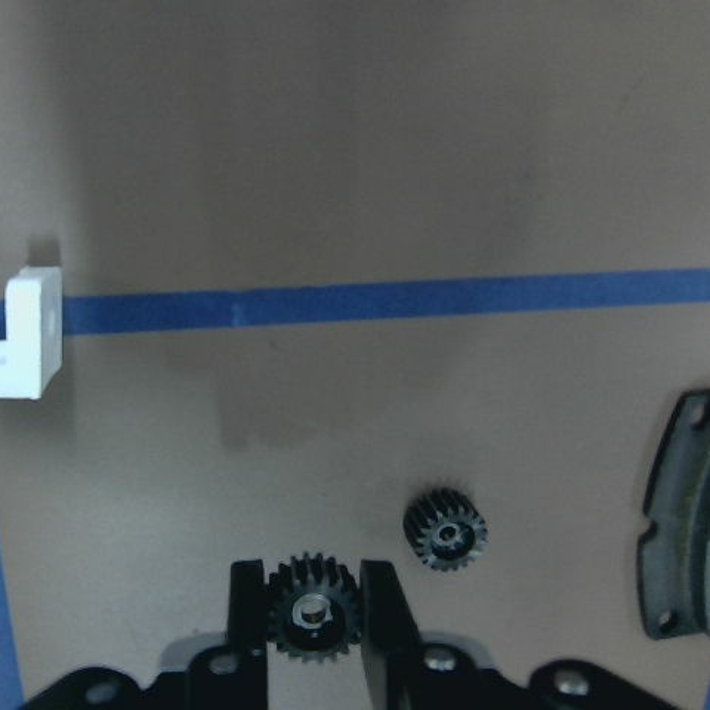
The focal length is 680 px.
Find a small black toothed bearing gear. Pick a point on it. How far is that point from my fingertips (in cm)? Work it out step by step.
Where the fingertips would meet: at (311, 603), depth ≈ 16.0 cm
Small black toothed bearing gear: at (447, 531), depth ≈ 19.7 cm
Forward = object depth - fingertip depth = 19.7 - 16.0 = 3.7 cm
Right of the fingertips ≈ 4.2 cm
Down from the fingertips ≈ -0.7 cm
Distance = √(forward² + right² + down²) = √(3.7² + 4.2² + (-0.7)²) = 5.6 cm
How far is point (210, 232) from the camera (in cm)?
16.3
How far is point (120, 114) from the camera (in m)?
0.151
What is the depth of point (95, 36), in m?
0.146
